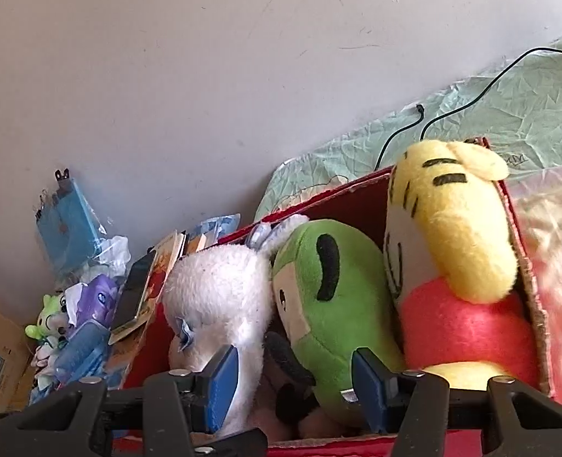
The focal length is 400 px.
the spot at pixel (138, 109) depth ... 30 inches
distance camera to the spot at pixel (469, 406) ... 3 inches
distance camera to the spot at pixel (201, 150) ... 31 inches
